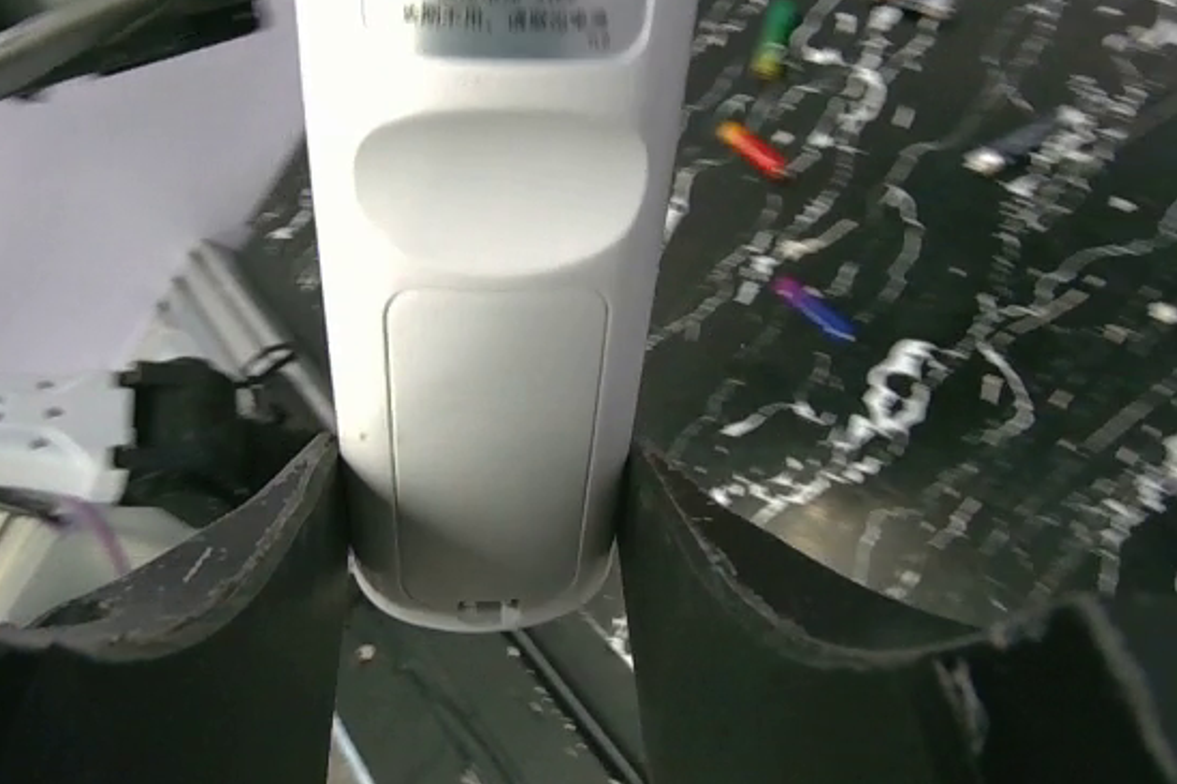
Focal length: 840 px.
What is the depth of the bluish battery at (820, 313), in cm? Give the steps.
True span ≈ 4.9 cm
Edge pixels: (778, 278), (854, 341)
Span in the image = √((854 − 778)² + (341 − 278)²) = 99 px
Depth = focal length × true span / span in the image = 840 × 4.9 / 99 = 41.6 cm
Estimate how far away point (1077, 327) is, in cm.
33.3
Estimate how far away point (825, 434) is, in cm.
38.2
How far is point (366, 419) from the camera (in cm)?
11.5
